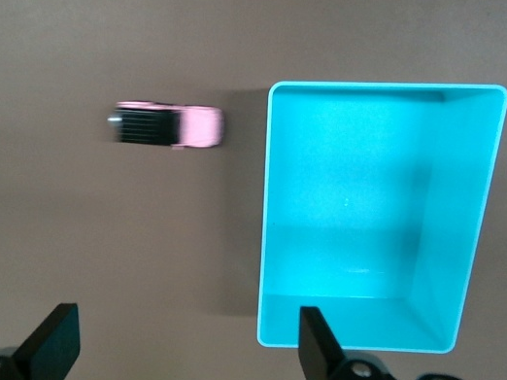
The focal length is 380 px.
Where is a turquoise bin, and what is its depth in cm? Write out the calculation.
Position in the image: (360, 327)
Endpoints: (263, 210), (481, 221)
Span in pixels = sqrt((481 - 263)**2 + (221 - 210)**2) = 218 px
Real span ~ 24.9 cm
Distance = focal length * real span / span in pixels = 380 * 24.9 / 218 = 43.4 cm
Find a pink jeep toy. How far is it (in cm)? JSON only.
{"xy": [165, 125], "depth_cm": 44.4}
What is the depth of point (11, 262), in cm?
56.8
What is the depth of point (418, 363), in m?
0.573
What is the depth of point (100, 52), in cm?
48.4
